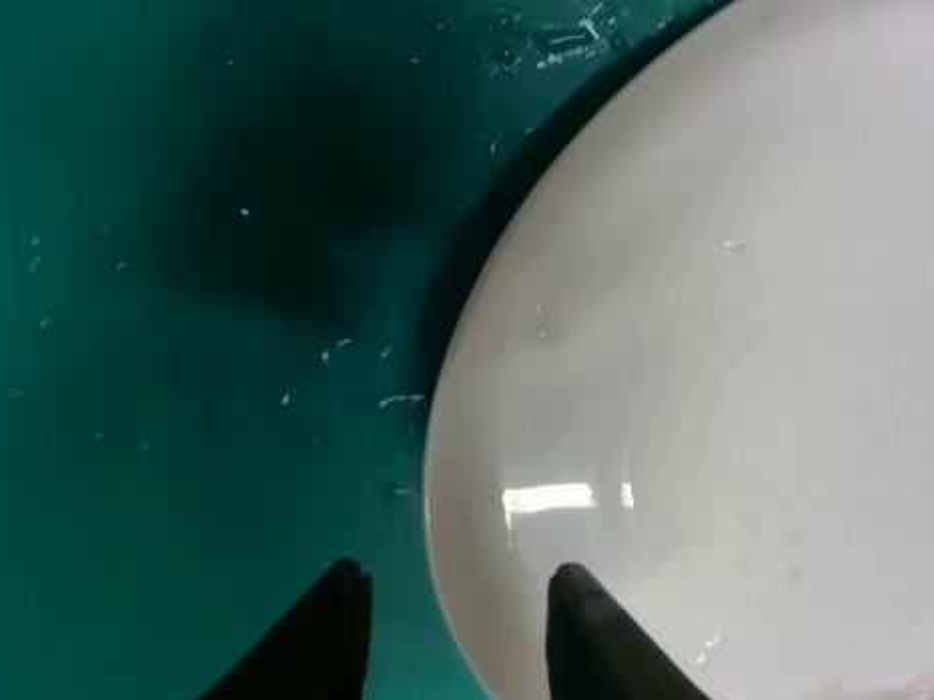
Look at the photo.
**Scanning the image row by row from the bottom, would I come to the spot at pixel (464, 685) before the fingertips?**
yes

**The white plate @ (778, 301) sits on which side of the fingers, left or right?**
right

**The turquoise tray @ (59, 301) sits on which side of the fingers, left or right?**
left

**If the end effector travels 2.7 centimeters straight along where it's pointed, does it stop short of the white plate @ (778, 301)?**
yes

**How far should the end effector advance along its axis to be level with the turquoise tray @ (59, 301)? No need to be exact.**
4 centimeters

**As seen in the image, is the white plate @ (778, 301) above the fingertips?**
yes

